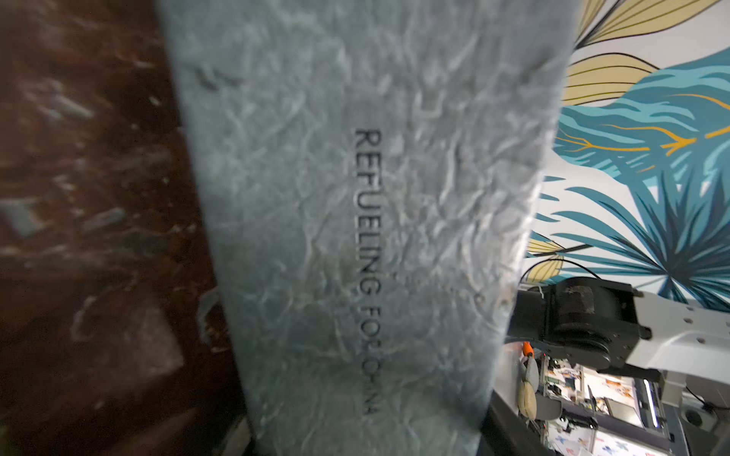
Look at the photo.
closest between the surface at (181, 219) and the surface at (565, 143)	the surface at (181, 219)
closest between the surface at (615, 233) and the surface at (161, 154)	the surface at (161, 154)
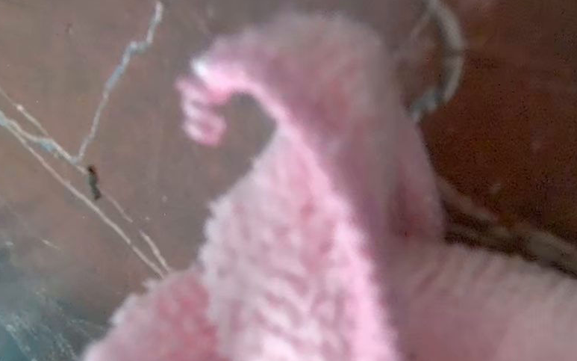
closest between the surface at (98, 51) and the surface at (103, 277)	the surface at (98, 51)
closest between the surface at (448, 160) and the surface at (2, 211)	the surface at (448, 160)
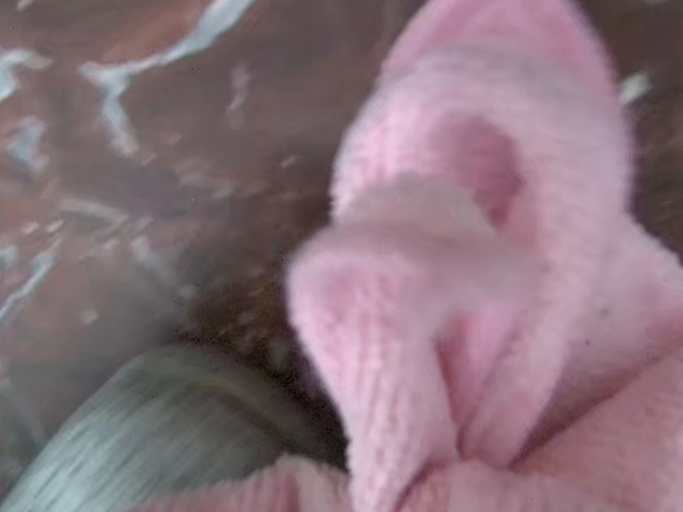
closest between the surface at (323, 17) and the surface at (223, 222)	the surface at (323, 17)
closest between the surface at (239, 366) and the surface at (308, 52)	the surface at (308, 52)
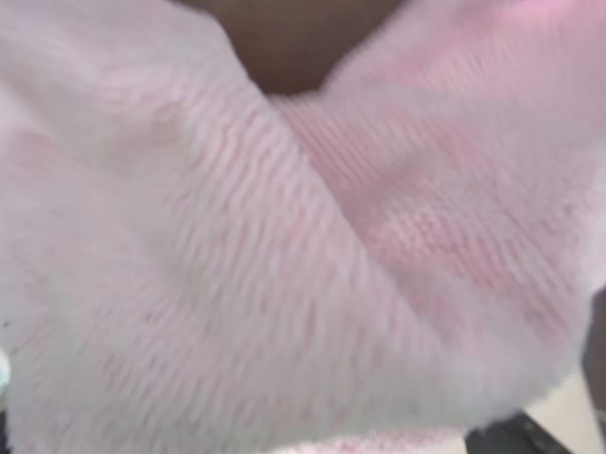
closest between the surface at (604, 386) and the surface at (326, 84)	the surface at (326, 84)
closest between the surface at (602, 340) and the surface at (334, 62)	the surface at (334, 62)
